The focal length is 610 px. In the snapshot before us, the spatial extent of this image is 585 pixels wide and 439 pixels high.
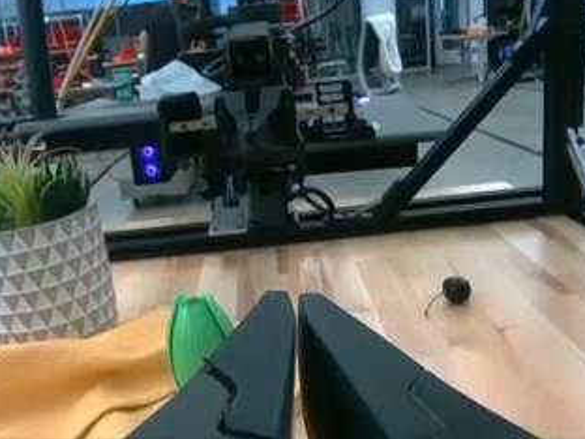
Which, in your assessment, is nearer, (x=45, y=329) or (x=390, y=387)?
(x=390, y=387)

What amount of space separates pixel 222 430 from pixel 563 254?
2.081ft

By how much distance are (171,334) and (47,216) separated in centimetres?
19.8

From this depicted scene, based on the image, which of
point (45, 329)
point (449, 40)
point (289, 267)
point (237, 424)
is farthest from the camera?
point (449, 40)

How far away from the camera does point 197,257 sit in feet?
2.333

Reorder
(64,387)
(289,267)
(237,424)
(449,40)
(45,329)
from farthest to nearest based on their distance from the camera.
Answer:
(449,40) → (289,267) → (45,329) → (64,387) → (237,424)

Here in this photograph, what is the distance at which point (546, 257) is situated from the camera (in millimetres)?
630

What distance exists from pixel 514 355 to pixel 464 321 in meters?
0.057

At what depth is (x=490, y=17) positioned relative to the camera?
4.618 meters

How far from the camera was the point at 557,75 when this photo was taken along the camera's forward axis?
72.7cm

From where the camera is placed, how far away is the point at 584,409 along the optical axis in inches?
16.17

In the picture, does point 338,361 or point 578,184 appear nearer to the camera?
point 338,361

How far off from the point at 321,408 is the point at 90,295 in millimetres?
494

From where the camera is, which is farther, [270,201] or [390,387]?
[270,201]

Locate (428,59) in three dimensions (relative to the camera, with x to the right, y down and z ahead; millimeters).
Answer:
(1028, -1232, 4746)

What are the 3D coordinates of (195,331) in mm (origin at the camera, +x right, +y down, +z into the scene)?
(-66, 75, 405)

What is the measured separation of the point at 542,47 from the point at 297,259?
1.222 feet

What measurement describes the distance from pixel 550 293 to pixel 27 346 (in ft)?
1.452

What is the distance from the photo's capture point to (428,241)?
0.706 m

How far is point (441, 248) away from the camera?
2.222 feet

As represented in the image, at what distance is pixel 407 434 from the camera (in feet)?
0.200

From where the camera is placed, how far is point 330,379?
8.1 centimetres

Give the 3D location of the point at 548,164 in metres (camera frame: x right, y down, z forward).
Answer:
(0.303, -0.066, 0.750)
